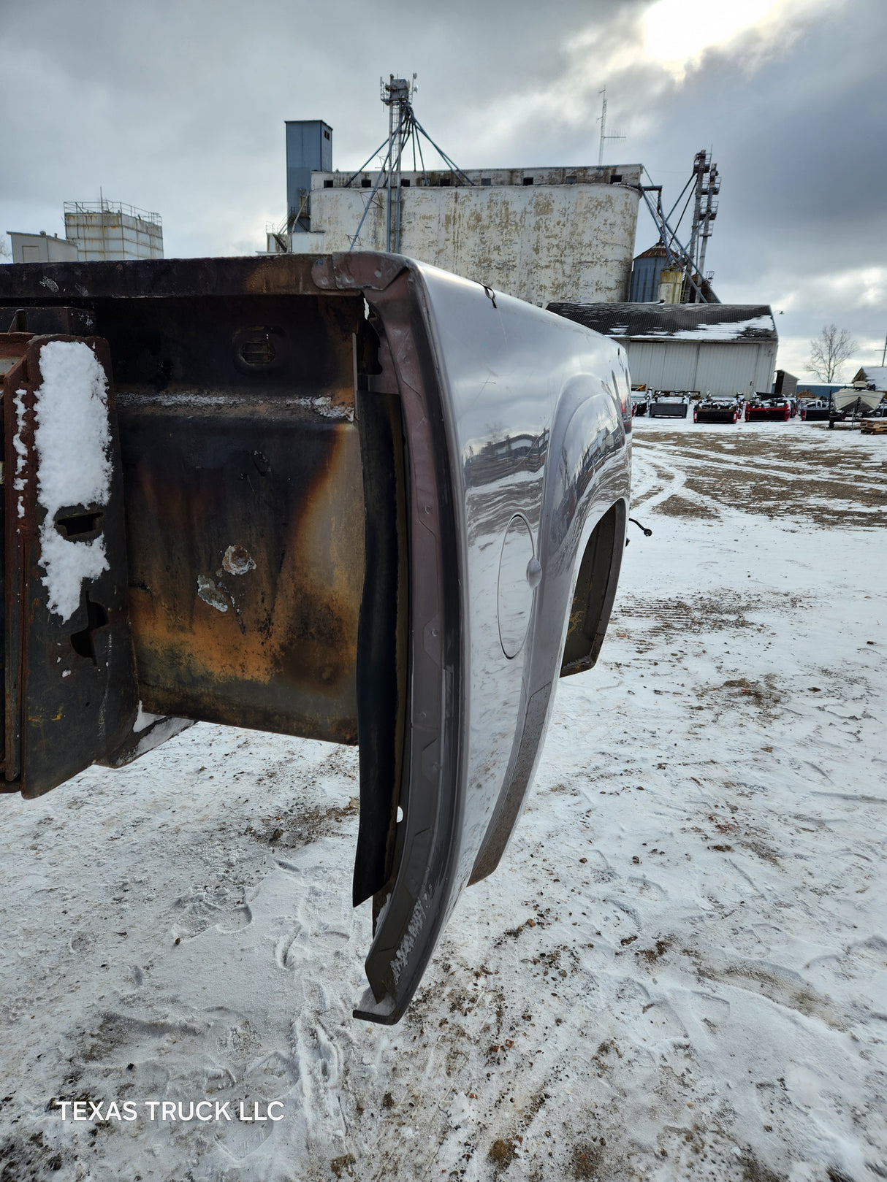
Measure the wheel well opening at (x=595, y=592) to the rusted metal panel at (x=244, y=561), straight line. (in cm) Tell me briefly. Just about 102.6 centimetres.
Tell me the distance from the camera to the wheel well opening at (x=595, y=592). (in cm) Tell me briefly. 194.9 centimetres.
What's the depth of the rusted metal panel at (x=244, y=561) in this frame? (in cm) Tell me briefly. Maybe 116.3 centimetres.
